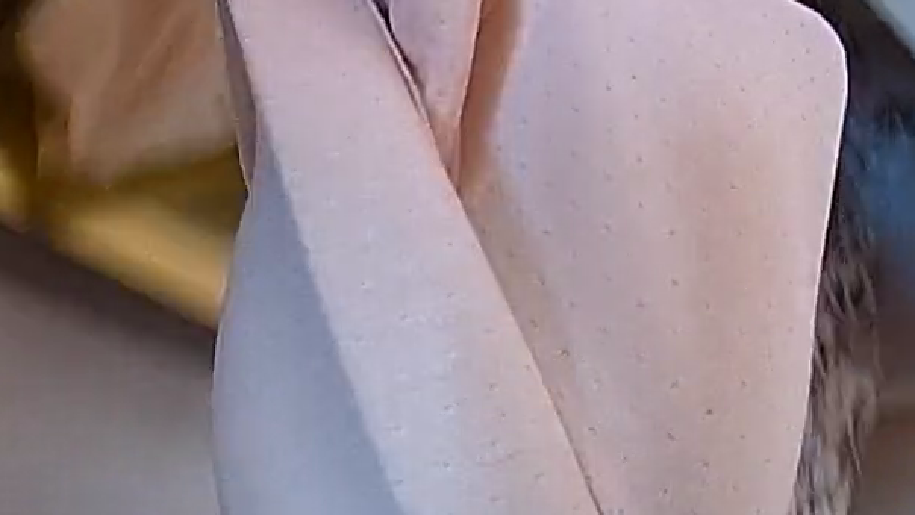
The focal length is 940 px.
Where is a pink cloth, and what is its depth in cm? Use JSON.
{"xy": [509, 377], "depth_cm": 9.0}
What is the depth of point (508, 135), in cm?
9.4
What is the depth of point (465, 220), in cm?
9.2
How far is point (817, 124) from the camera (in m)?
0.10
